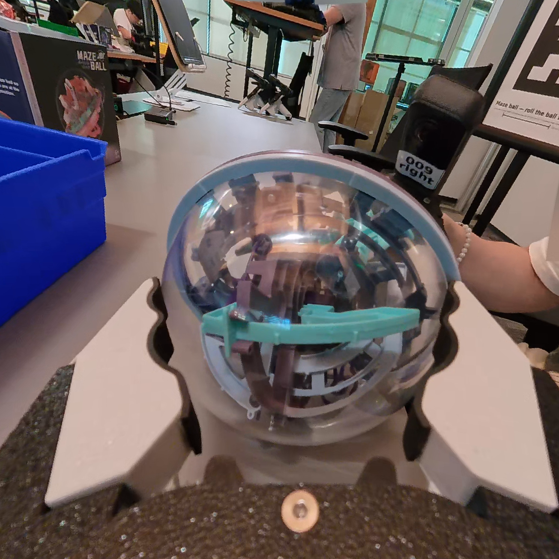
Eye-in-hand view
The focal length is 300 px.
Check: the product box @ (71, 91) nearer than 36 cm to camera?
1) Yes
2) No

2)

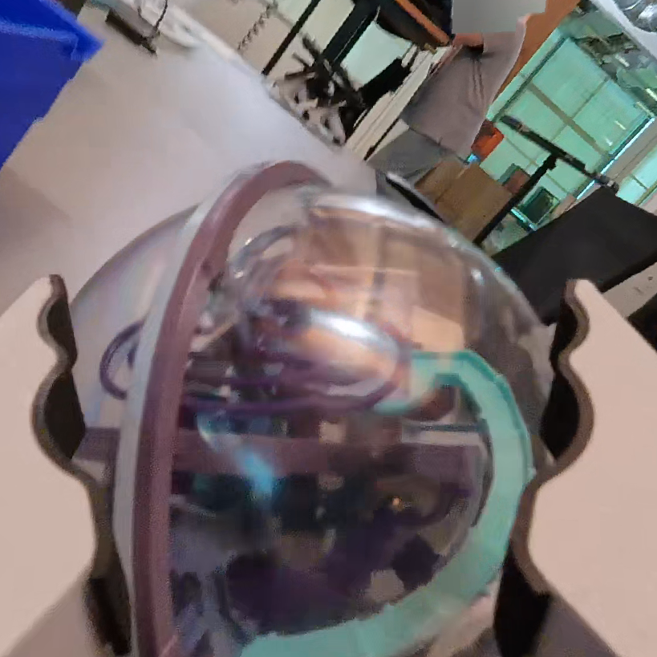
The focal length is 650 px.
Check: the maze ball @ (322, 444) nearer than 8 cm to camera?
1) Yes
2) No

2)

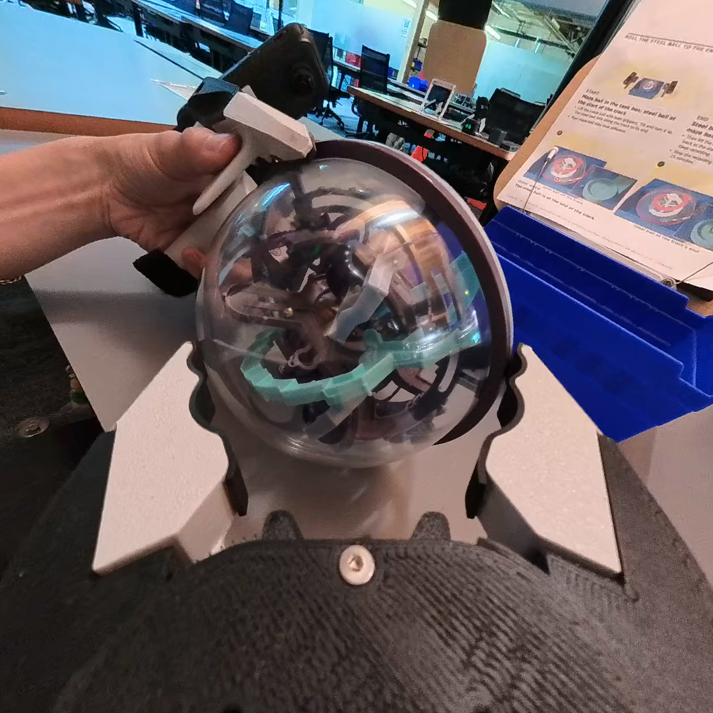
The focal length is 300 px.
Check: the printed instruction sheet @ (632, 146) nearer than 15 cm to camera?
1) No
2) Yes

1)

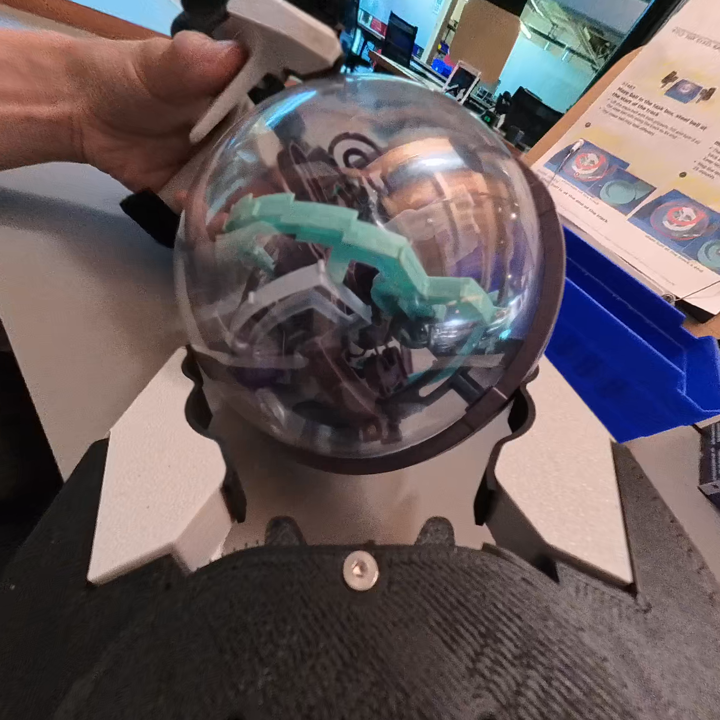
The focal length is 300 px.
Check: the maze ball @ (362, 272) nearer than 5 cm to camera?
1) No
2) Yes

1)

